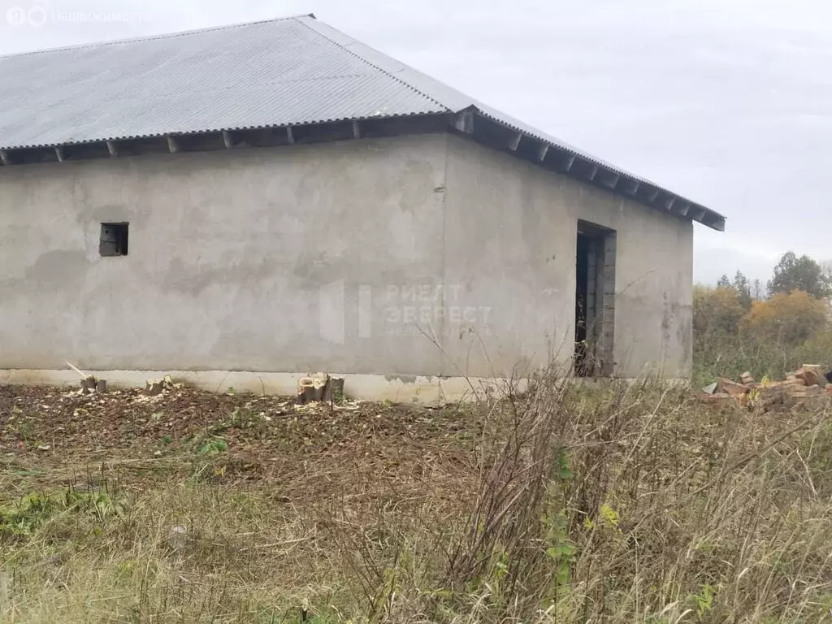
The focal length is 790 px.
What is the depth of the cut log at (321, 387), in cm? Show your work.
Endpoints: (321, 372), (321, 401)
Real span: about 31.3 cm
Span in pixels = 401 - 372 = 29 px
Depth = focal length * real span / span in pixels = 790 * 31.3 / 29 = 852.7 cm
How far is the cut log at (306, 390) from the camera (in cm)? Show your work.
Endpoints: (306, 376), (306, 404)
Real span: about 30.5 cm
Span in pixels = 404 - 376 = 28 px
Depth = focal length * real span / span in pixels = 790 * 30.5 / 28 = 860.5 cm
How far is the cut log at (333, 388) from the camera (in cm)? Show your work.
Endpoints: (333, 377), (333, 403)
Real span: about 29.4 cm
Span in pixels = 403 - 377 = 26 px
Depth = focal length * real span / span in pixels = 790 * 29.4 / 26 = 893.3 cm
